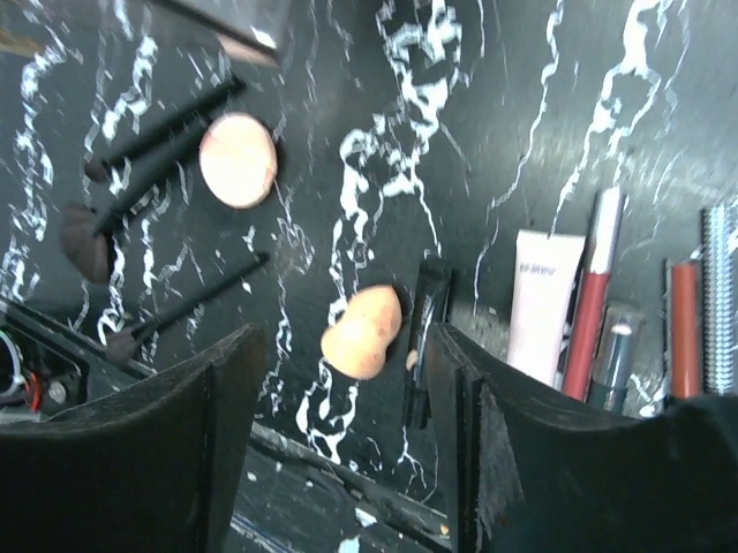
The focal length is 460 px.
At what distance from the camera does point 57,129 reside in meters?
0.382

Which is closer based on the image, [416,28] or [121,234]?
[416,28]

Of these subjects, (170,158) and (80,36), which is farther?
(80,36)

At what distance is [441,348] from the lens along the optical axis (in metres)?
0.119

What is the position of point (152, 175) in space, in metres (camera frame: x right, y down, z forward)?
(-0.159, -0.077, 0.331)

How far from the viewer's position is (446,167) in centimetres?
25.5

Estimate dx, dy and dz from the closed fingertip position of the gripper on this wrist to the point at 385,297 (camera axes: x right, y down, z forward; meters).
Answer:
(0.017, -0.007, 0.108)

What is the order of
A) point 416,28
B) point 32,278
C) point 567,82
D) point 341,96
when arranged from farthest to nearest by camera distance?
1. point 32,278
2. point 341,96
3. point 416,28
4. point 567,82

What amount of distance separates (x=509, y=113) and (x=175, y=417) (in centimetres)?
22.4

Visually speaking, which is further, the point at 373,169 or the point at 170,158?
the point at 170,158

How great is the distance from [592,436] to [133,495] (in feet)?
0.192

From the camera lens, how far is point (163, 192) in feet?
1.120

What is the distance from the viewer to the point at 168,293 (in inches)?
13.84

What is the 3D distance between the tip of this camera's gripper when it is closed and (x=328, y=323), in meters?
0.150

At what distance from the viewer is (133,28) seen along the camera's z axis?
33.5cm

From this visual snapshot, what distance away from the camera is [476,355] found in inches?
4.29

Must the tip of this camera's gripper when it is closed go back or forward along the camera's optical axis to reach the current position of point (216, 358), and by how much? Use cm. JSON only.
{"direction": "back", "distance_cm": 4.3}

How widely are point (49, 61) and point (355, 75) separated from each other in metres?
0.288

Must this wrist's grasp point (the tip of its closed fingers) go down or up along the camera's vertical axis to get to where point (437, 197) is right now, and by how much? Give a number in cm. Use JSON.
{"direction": "up", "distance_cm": 6.4}

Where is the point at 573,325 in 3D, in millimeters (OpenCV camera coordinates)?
(104, 23, 230)

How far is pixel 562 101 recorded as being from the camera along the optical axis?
227 millimetres

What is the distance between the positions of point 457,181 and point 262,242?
0.454 feet

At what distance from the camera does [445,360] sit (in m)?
0.114

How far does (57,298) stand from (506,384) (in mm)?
446

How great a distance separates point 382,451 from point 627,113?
0.236 metres

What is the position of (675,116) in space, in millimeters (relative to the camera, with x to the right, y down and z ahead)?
(142, -76, 209)

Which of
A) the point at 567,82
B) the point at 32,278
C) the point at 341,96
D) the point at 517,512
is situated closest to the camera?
the point at 517,512
